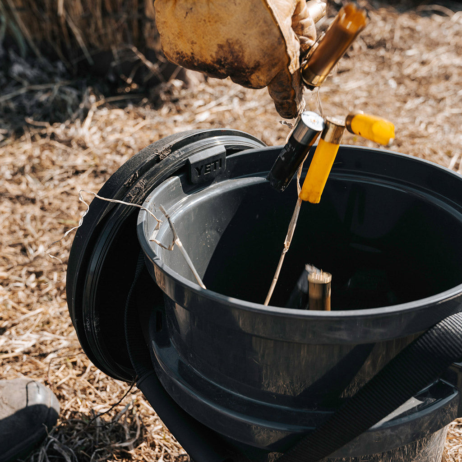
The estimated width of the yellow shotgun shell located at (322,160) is 1.7 cm.
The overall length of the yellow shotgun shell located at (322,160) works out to 7.0 cm.
